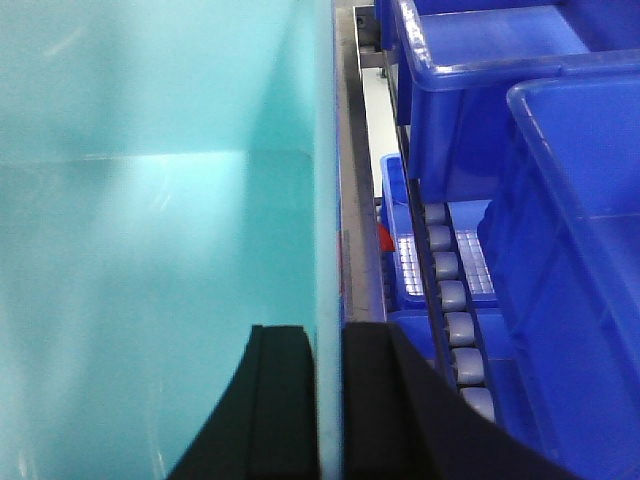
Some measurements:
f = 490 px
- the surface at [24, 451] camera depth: 8 inches
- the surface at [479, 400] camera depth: 16 inches
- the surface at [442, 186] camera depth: 21 inches
